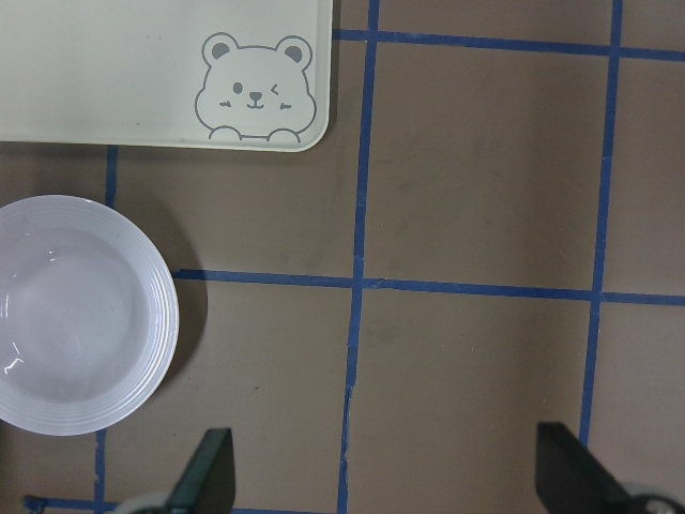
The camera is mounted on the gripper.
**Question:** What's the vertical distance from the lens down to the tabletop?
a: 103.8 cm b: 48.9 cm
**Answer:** b

